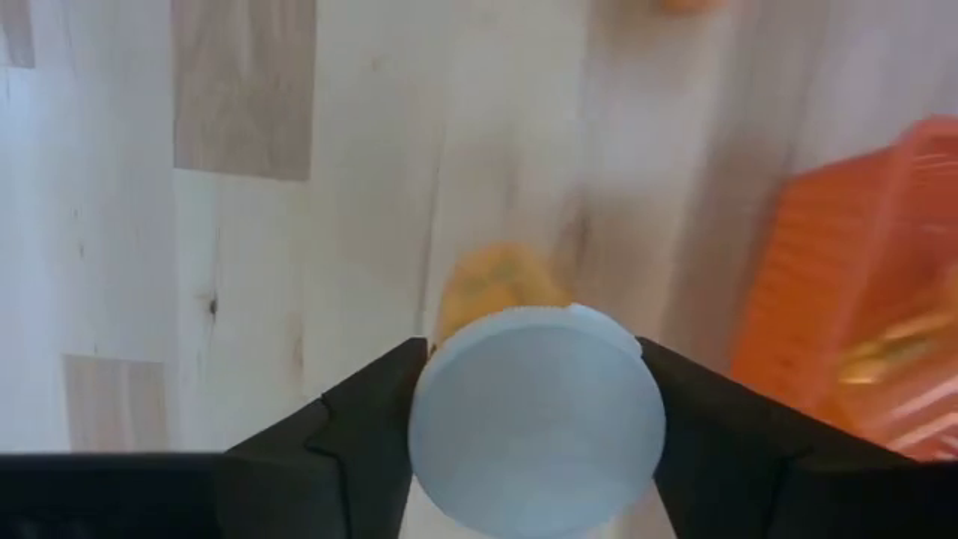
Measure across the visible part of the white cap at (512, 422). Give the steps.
True size: about 4.3 cm
Edges: (410, 426), (664, 418)
Apparent size = sqrt((664 - 410)^2 + (426 - 418)^2) = 254 px
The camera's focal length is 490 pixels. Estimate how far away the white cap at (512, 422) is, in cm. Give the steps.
Distance = focal length * true size / apparent size = 490 * 4.3 / 254 = 8.3 cm
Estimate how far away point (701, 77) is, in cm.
16.1
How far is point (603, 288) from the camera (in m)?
0.178
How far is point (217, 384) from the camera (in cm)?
18.5
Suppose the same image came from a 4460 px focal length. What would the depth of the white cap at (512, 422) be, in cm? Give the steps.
Distance = focal length * true size / apparent size = 4460 * 4.3 / 254 = 75.5 cm
